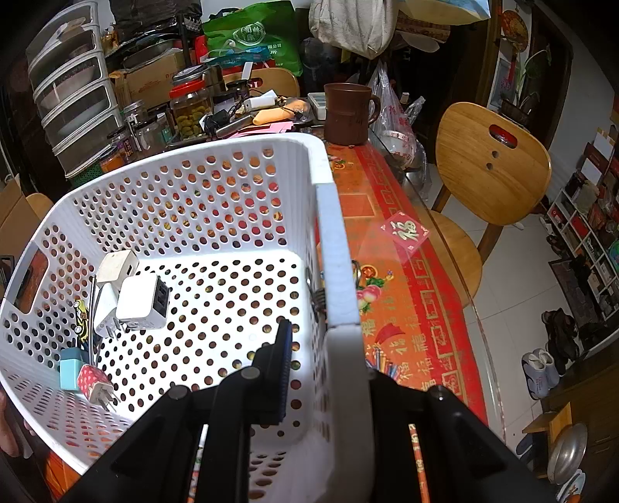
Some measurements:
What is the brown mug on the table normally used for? Holding drinks
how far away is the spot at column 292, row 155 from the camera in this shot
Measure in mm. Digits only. 158
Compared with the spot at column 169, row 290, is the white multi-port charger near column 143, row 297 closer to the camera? Yes.
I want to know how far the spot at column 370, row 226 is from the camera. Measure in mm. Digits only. 274
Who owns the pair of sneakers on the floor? Can't tell from the photo
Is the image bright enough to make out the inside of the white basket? Yes, the inside of the basket is well lit and easy to make out.
